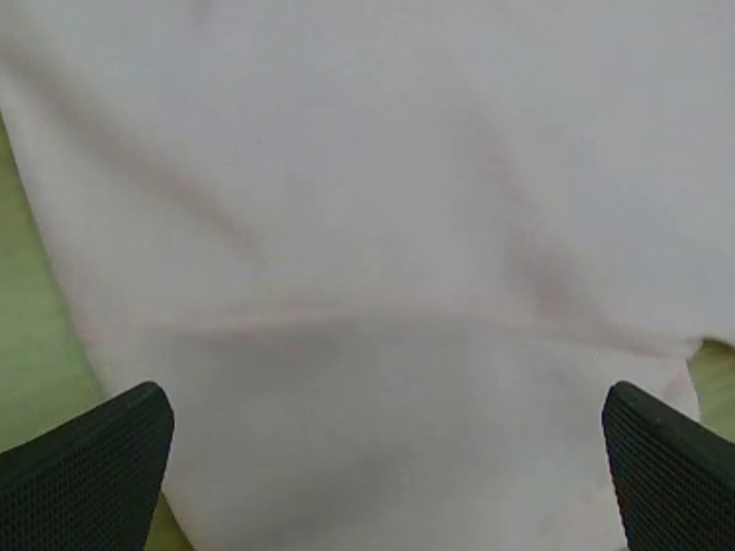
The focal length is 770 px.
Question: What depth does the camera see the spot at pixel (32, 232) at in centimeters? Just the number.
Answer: 21.2

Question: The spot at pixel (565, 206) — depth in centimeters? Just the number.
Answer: 24.1

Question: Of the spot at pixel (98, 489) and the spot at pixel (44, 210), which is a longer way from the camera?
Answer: spot at pixel (44, 210)

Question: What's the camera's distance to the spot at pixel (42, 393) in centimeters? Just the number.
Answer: 20.8

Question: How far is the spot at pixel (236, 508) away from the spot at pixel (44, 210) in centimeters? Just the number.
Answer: 9.6

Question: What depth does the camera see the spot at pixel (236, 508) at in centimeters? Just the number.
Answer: 21.1

